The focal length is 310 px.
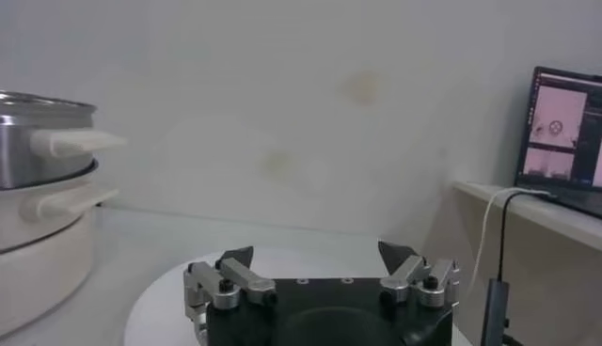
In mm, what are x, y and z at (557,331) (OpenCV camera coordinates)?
(541, 325, 653)

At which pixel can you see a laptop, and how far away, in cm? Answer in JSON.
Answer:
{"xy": [563, 127], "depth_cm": 64.4}

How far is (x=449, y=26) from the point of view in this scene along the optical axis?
0.63 meters

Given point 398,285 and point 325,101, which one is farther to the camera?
point 325,101

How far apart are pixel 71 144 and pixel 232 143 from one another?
0.36m

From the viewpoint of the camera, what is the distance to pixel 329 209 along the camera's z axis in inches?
27.06

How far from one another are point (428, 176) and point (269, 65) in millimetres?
418

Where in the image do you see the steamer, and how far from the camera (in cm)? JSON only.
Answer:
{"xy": [38, 141], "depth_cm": 27.8}

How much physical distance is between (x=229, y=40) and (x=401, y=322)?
60.6 centimetres

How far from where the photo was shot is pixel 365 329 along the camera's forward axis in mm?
128

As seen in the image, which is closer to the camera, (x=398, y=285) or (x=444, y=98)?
(x=398, y=285)

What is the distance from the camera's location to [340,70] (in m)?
0.63

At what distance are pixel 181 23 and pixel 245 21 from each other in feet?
0.41

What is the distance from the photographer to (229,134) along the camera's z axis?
63.5cm

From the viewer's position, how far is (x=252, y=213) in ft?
2.21

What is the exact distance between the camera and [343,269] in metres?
0.53

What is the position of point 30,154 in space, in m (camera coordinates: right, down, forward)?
(-0.249, -0.022, 0.280)

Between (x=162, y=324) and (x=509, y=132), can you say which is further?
(x=509, y=132)

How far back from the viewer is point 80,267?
1.209ft
